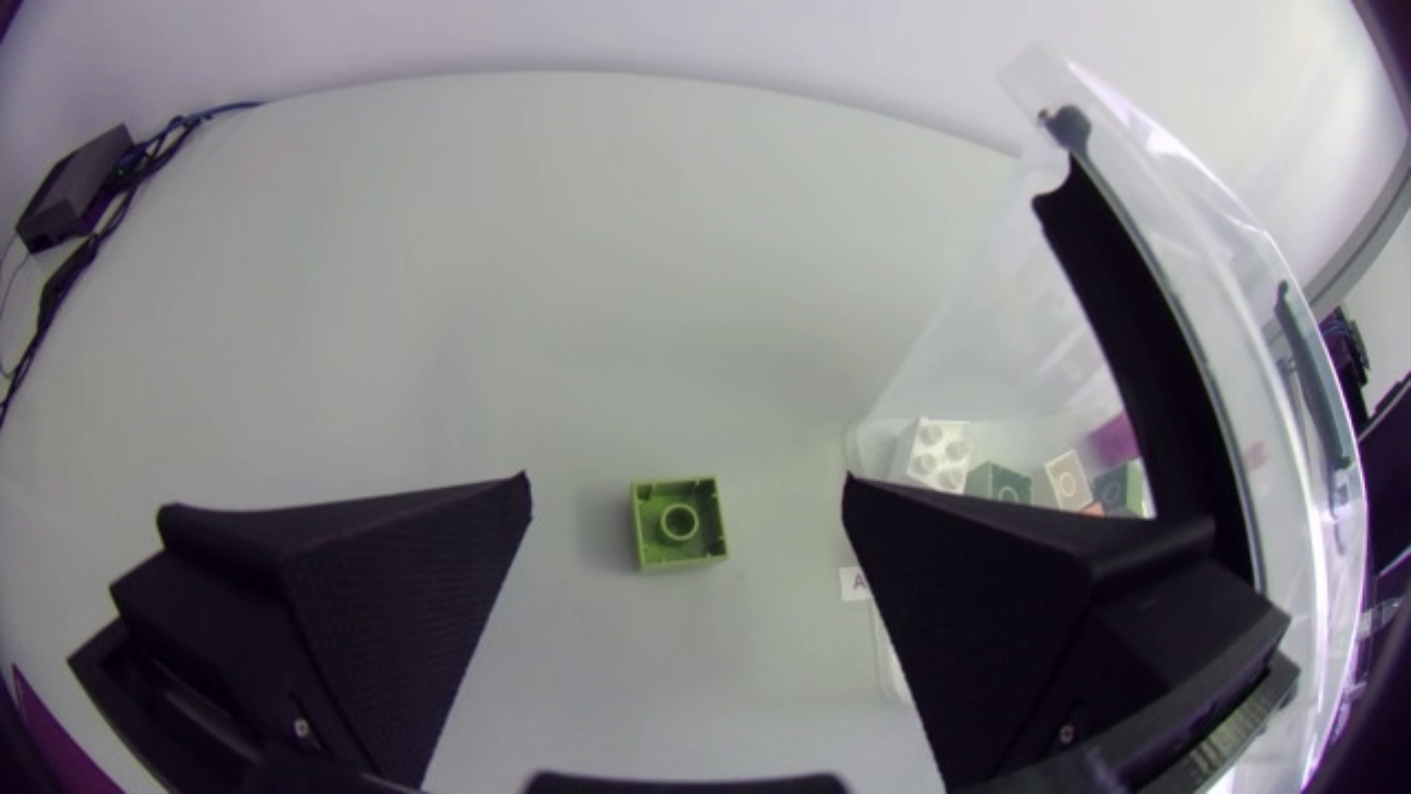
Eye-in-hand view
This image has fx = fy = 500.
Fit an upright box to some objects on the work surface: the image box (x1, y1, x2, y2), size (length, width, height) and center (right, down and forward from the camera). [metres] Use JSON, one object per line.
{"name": "green toy block", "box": [631, 479, 728, 569], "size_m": [0.031, 0.030, 0.026], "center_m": [-0.011, 0.048, 0.181]}

